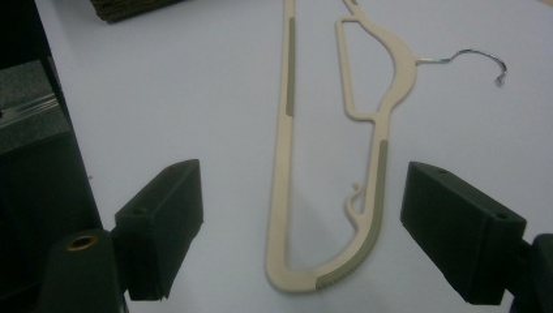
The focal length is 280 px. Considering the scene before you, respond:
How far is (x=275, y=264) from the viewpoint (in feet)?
0.56

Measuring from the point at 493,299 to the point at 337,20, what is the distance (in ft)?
1.03

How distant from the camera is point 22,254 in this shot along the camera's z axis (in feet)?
0.83

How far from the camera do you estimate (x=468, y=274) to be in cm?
7.3

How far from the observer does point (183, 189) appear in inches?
2.94

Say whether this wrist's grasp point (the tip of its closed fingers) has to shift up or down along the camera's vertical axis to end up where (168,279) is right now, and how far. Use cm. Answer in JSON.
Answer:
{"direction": "down", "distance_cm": 2.3}

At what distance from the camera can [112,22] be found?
0.34m

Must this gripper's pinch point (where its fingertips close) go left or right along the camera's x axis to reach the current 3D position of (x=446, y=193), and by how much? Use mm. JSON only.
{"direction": "right", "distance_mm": 40}

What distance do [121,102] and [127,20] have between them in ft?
0.47

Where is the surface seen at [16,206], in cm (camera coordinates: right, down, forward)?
(-26.6, 5.2, 28.9)

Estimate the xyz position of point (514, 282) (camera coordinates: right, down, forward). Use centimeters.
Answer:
(5.6, 3.0, 6.6)

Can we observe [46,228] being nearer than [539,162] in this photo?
No

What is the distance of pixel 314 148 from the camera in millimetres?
223

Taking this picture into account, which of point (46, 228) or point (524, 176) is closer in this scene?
point (524, 176)

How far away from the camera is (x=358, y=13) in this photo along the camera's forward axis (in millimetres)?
327

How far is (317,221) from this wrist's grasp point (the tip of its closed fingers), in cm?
8.7

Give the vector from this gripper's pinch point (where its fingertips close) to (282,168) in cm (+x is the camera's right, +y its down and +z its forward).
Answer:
(-0.4, 0.3, 10.0)

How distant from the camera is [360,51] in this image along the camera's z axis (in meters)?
0.29

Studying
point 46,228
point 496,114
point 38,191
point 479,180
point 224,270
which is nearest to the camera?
point 224,270

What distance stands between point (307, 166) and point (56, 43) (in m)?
0.32

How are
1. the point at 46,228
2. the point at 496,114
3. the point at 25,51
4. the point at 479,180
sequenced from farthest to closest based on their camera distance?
the point at 25,51 > the point at 46,228 > the point at 496,114 > the point at 479,180

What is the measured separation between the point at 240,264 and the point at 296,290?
0.04m

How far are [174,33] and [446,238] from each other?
33.2 centimetres

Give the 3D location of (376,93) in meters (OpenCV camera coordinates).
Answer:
(0.090, -0.057, 0.254)

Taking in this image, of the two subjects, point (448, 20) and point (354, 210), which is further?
point (448, 20)

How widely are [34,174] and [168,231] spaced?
0.37 metres

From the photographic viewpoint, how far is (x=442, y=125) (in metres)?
0.23
